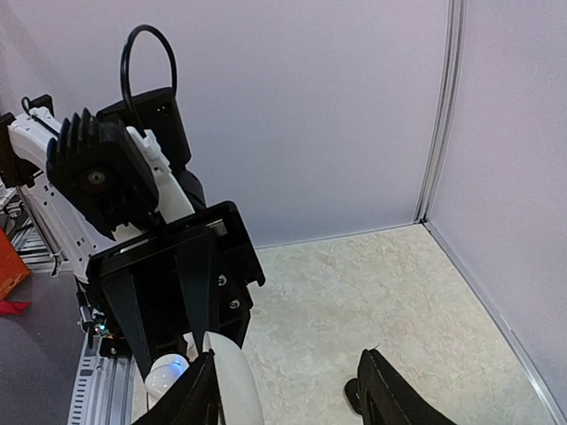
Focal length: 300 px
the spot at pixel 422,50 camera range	21.7 in
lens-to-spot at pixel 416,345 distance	18.9 in
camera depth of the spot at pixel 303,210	29.2 in
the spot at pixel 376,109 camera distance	24.4 in
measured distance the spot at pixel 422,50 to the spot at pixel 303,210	18.7 in
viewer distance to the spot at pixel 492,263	21.5 in
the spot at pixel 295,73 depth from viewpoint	21.7 in
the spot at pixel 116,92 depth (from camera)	19.6 in
